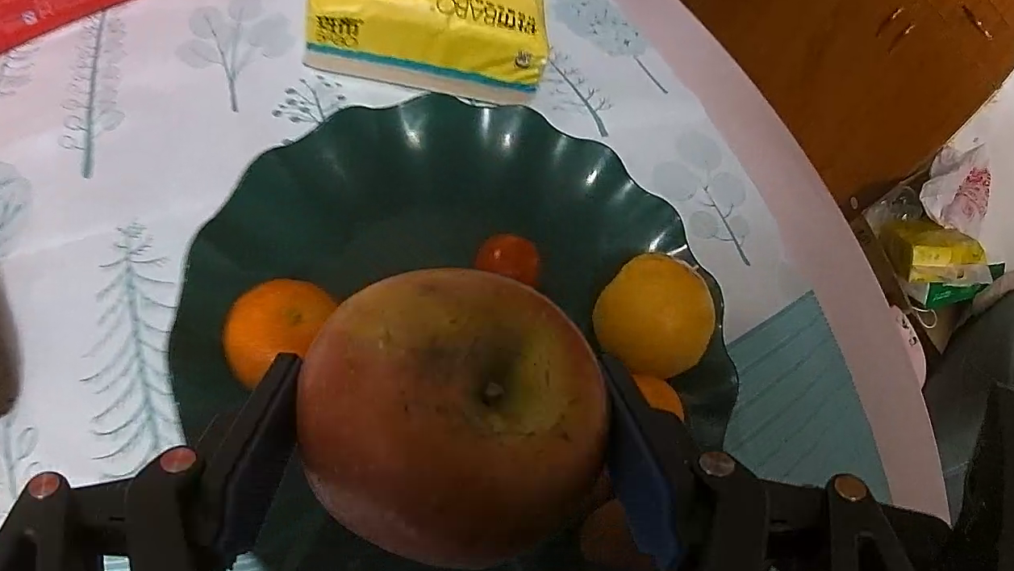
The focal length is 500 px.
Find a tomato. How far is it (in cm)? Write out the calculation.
Pixel: (508, 254)
Edges: (480, 246), (540, 266)
Size in pixels = √((540 - 480)² + (266 - 246)²) = 63 px
Actual size ≈ 2.6 cm
Distance from the camera = focal length · actual size / size in pixels = 500 · 2.6 / 63 = 20.6 cm
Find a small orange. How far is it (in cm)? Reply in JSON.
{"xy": [280, 316], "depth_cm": 15.8}
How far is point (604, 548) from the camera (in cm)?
13.3
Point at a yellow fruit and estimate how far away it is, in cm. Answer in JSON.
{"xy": [656, 316], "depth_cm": 17.9}
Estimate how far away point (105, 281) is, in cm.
18.7
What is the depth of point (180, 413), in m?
0.147
